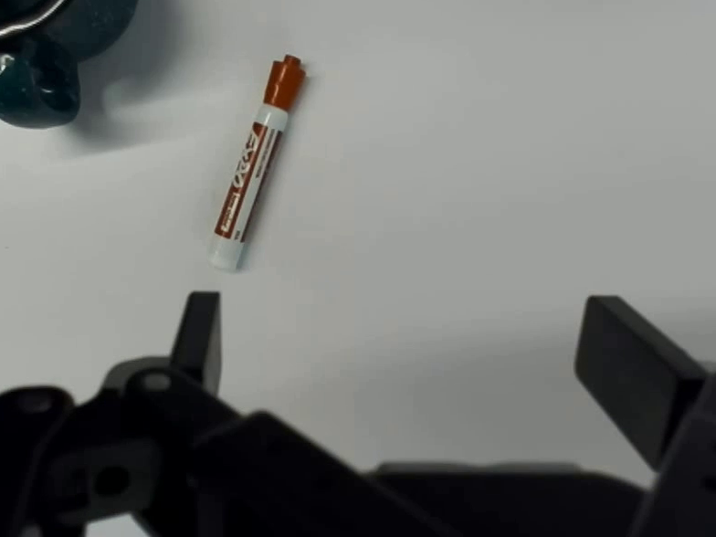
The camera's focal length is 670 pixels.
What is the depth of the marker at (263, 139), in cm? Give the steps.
Physical size ≈ 12.3 cm
Opposite edges: (218, 268), (293, 57)
Apparent size = √((293 − 218)² + (268 − 57)²) = 224 px
Depth = focal length × physical size / apparent size = 670 × 12.3 / 224 = 36.8 cm
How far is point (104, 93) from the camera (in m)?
0.38
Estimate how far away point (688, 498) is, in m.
0.08
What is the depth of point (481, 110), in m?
0.36
